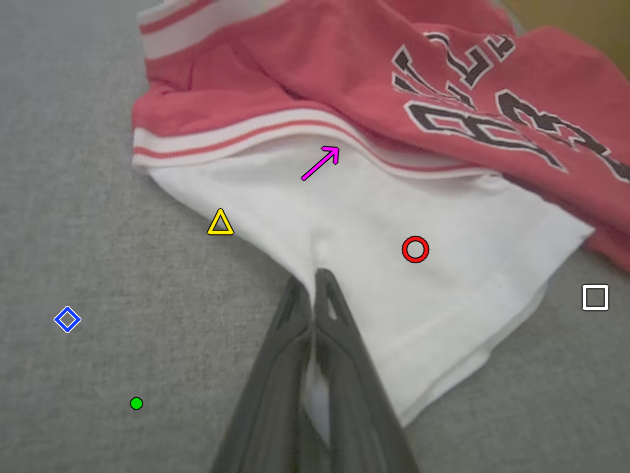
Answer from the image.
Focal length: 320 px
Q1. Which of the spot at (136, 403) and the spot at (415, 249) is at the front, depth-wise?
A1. spot at (136, 403)

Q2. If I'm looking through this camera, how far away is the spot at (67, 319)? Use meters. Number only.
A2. 0.086

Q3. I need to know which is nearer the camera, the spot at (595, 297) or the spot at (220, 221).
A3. spot at (220, 221)

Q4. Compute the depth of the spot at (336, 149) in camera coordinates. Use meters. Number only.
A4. 0.130

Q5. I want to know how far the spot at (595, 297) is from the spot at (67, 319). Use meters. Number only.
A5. 0.199

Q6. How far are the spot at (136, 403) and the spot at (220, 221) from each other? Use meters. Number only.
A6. 0.059

